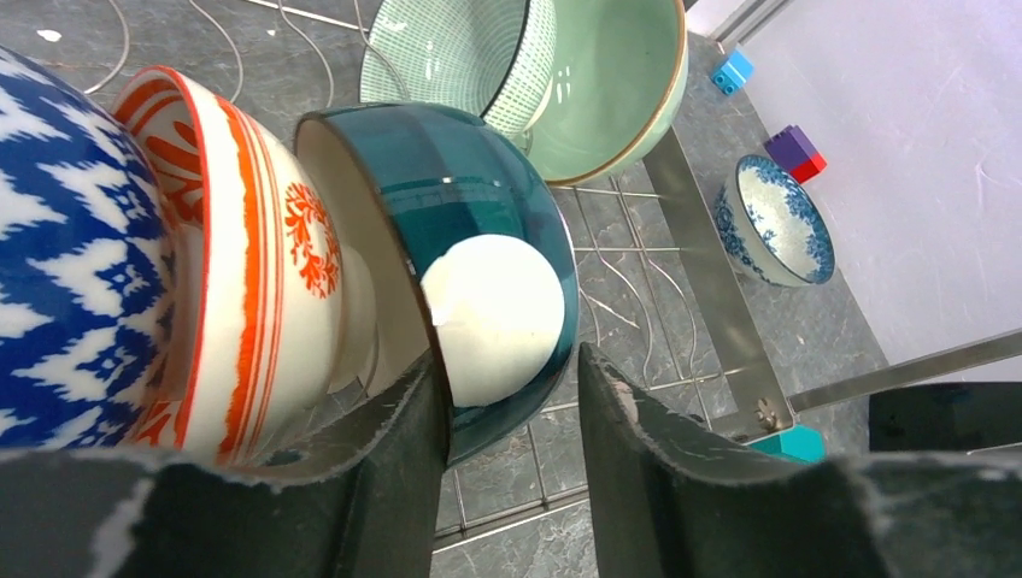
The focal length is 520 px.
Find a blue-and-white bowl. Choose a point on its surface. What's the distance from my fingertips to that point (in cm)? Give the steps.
Where the fingertips would meet: at (512, 356), depth ≈ 14.9 cm
Blue-and-white bowl: at (779, 217), depth ≈ 46.3 cm
Ahead = object depth - fingertip depth = 46.3 - 14.9 = 31.4 cm
Right of the fingertips ≈ 23.4 cm
Down from the fingertips ≈ -8.4 cm
Total distance = sqrt(ahead^2 + right^2 + down^2) = sqrt(31.4^2 + 23.4^2 + (-8.4)^2) = 40.1 cm
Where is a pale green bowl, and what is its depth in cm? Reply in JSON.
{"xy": [601, 125], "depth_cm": 28.6}
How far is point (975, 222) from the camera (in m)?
0.50
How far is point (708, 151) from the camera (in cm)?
51.1
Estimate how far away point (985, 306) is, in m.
0.50
